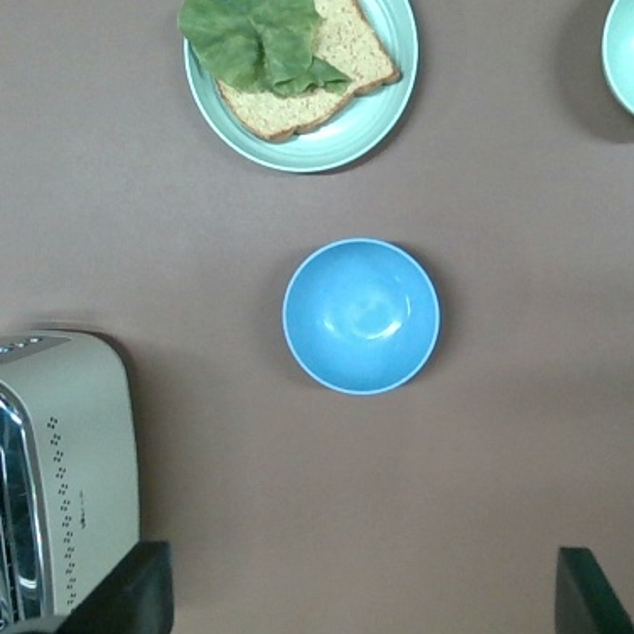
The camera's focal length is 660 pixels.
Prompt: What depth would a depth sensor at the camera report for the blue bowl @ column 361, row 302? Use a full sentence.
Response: The distance between the lens and the blue bowl @ column 361, row 302 is 601mm.

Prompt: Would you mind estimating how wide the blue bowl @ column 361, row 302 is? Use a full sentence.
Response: The blue bowl @ column 361, row 302 measures 136mm across.

